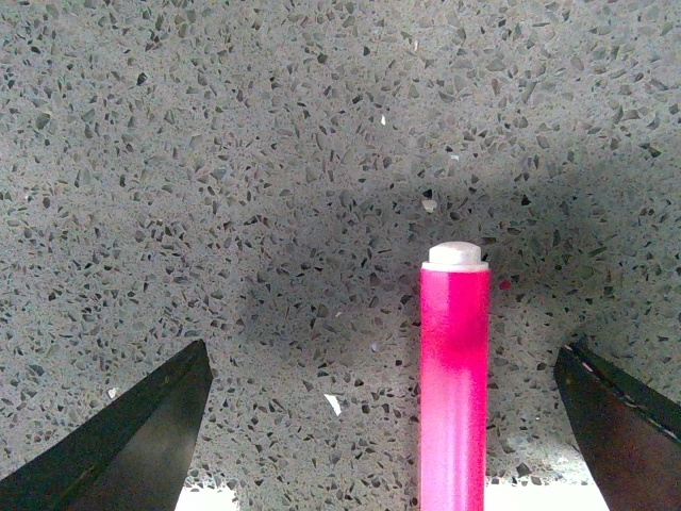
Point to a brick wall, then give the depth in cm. I can't find the brick wall in this picture.
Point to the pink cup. This image doesn't seem to have a pink cup in it.
